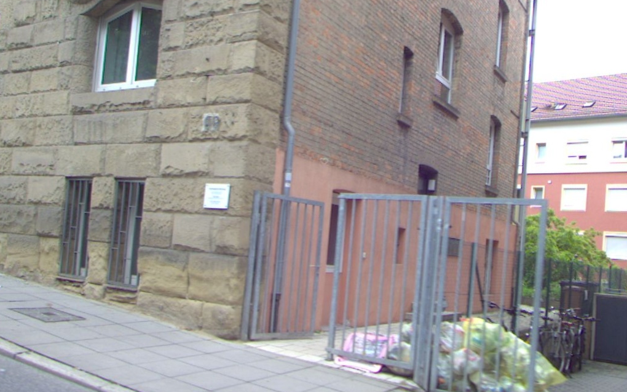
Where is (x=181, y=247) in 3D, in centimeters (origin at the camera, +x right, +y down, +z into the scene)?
(-172, 66, 804)

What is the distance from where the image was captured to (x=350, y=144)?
32.7 feet

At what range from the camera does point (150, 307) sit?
8.29m

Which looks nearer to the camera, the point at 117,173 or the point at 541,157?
the point at 117,173

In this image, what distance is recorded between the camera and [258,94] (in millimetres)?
7807

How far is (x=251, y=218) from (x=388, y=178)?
4.06 meters

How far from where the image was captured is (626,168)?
121ft

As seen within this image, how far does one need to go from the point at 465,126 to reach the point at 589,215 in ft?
90.1

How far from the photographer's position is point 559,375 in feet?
33.8

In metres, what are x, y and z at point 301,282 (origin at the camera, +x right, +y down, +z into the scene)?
(-0.16, 1.18, 8.53)

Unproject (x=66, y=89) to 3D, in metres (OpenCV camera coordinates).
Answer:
(-3.87, -1.60, 9.84)

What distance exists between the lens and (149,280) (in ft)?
27.3

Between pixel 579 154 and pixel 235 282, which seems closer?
pixel 235 282

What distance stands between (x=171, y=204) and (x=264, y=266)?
1.53m

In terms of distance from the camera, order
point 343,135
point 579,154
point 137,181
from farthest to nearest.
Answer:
point 579,154 → point 343,135 → point 137,181

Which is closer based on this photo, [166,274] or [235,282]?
[235,282]

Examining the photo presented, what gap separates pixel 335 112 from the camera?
957 centimetres

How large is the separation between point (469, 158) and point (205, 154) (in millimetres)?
8515

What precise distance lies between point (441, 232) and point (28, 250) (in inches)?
271

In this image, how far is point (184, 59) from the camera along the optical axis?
846 centimetres

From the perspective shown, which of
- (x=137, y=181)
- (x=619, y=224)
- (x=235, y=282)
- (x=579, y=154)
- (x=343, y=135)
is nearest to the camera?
(x=235, y=282)

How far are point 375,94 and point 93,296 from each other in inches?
219

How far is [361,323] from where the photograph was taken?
33.0 feet
